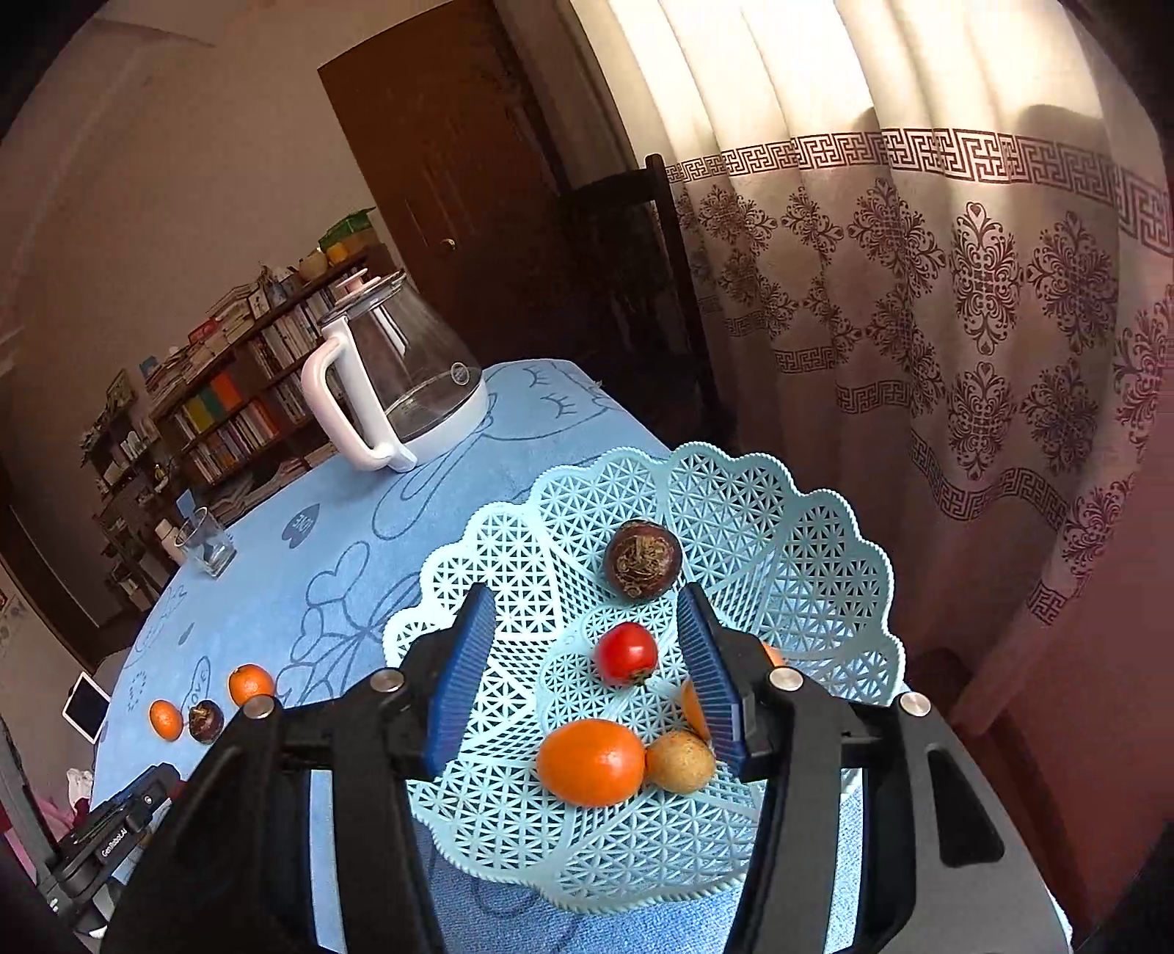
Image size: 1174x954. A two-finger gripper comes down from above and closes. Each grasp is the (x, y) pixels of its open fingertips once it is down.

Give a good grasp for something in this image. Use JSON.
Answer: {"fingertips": [[585, 678], [680, 660]]}

